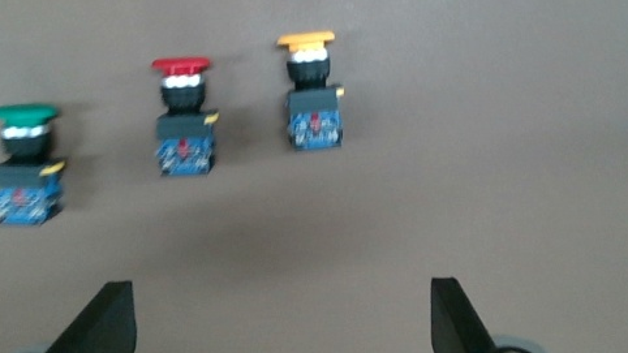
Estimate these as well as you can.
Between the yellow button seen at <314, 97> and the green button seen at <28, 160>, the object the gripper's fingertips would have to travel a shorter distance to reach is the yellow button.
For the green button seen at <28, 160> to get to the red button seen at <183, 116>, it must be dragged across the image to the right.
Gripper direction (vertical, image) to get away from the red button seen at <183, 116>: down.
